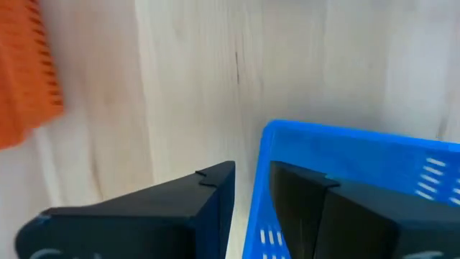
The gripper should point straight at the orange basket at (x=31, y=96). How far must it move in each in-plane direction?
(a) left by 134 millimeters, up by 27 millimeters
(b) left by 134 millimeters, down by 27 millimeters
(c) right by 134 millimeters, down by 27 millimeters
(d) right by 134 millimeters, up by 27 millimeters
a
how far do I still have to push forward to be even with the orange basket
(a) 86 millimeters
(b) 44 millimeters
(c) 22 millimeters
(d) 171 millimeters
b
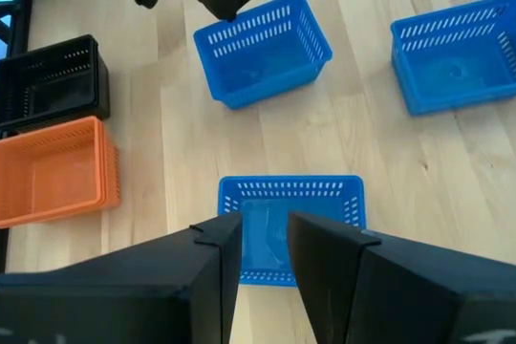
how far do I still have to push forward to be even with the orange basket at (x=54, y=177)
(a) 2595 millimeters
(b) 1289 millimeters
(c) 640 millimeters
(d) 318 millimeters
d
